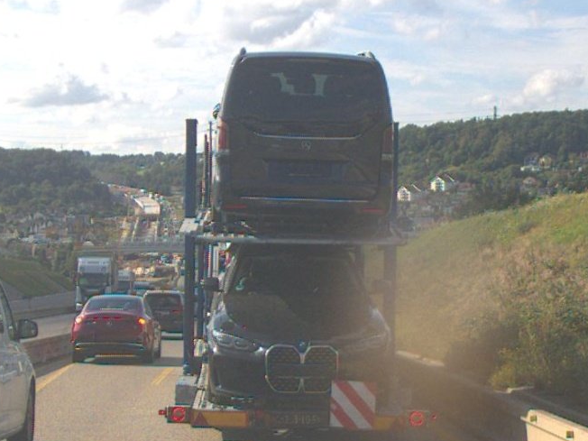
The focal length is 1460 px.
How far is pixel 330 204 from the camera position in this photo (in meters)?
14.3

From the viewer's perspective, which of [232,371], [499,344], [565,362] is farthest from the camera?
[499,344]

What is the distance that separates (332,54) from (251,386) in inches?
127

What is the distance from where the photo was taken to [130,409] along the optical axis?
19.0m

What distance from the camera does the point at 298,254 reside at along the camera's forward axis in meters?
15.6

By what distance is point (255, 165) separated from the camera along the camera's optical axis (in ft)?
47.0

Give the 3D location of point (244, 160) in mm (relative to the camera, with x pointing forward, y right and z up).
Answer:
(14323, -480, 559)

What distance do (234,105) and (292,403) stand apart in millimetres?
3143

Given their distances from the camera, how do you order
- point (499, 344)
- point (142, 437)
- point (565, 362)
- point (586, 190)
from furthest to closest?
point (586, 190)
point (499, 344)
point (565, 362)
point (142, 437)

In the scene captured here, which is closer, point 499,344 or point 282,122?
point 282,122

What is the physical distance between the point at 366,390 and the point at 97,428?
13.7 feet

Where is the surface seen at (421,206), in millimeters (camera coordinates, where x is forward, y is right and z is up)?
(14334, 1250, 122)

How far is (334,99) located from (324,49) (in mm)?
524

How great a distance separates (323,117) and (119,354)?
1803 cm

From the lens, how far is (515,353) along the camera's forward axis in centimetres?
2396

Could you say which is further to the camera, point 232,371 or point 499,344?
point 499,344

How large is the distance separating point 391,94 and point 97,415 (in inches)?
249

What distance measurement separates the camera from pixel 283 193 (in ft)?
47.2

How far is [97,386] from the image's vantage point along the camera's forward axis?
23.7 m

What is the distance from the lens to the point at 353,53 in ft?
47.0

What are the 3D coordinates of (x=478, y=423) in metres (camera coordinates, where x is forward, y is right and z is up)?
(16.11, 2.04, -2.14)

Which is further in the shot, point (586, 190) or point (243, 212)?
point (586, 190)

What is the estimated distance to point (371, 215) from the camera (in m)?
14.6
